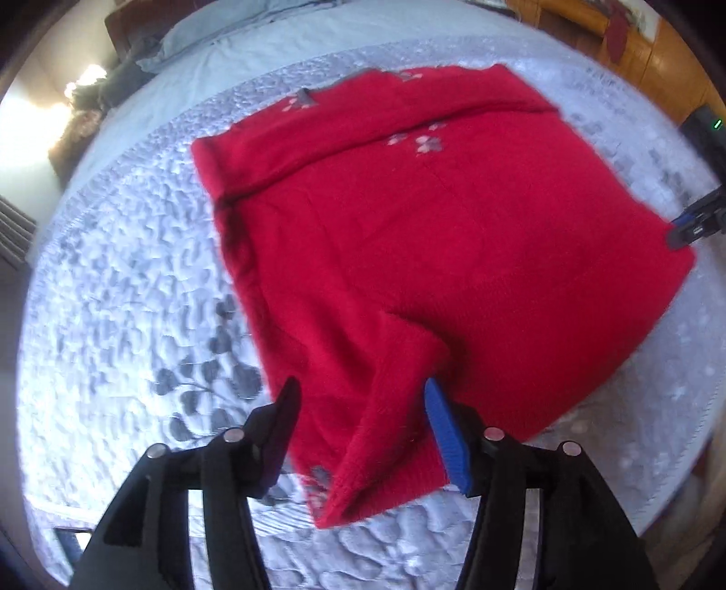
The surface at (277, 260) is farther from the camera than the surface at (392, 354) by 1.8 inches.
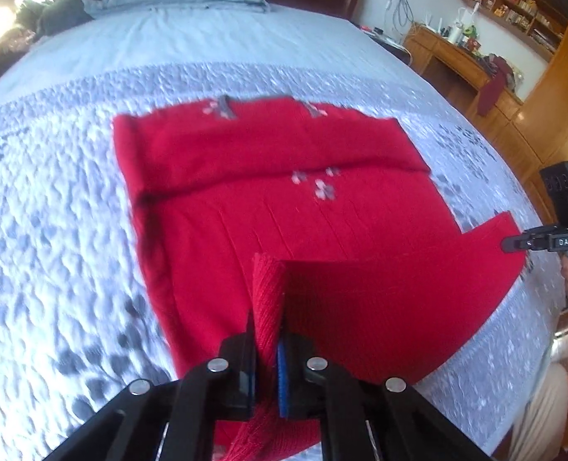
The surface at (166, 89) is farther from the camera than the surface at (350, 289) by 8.5 inches.
